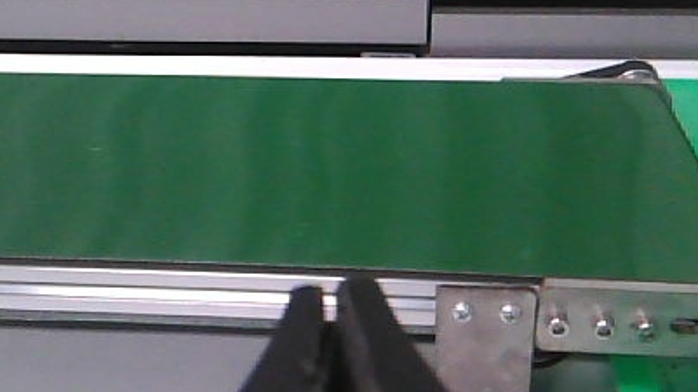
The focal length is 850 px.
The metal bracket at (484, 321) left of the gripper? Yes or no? no
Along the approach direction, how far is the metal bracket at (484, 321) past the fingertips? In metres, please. 0.140 metres
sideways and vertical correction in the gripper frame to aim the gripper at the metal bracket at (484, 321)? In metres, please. 0.049 metres to the right, then 0.091 metres down
